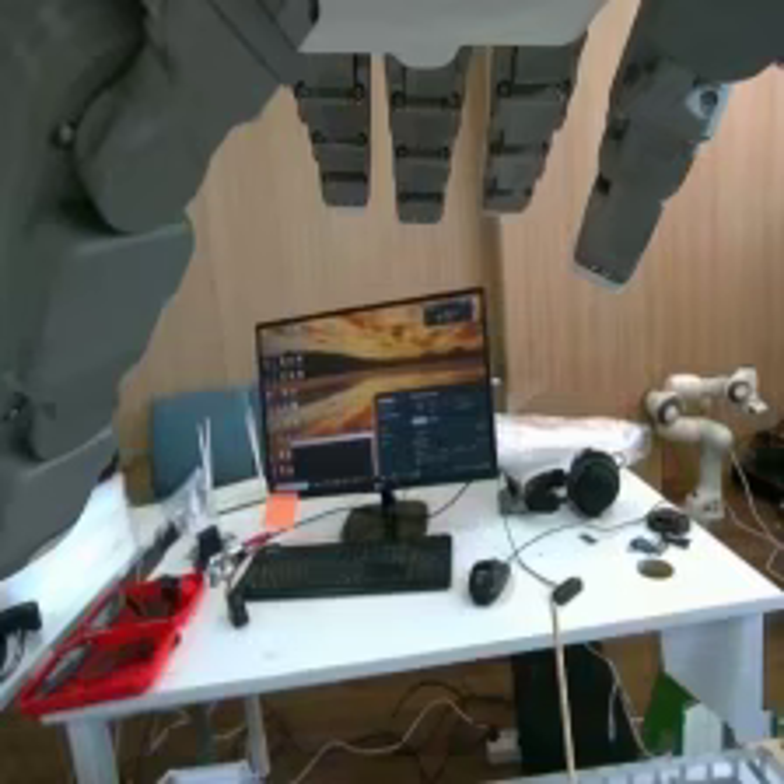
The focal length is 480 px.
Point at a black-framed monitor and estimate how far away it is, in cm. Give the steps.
Location: (386, 397)
Endpoints: (262, 423), (493, 407)
Apparent span = √((493 − 262)² + (423 − 407)²) = 232 px
Actual span ≈ 54.3 cm
Distance = focal length × actual span / apparent span = 480 × 54.3 / 232 = 112.3 cm
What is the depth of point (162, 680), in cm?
77.7
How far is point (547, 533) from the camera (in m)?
1.014
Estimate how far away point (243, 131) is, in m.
2.754
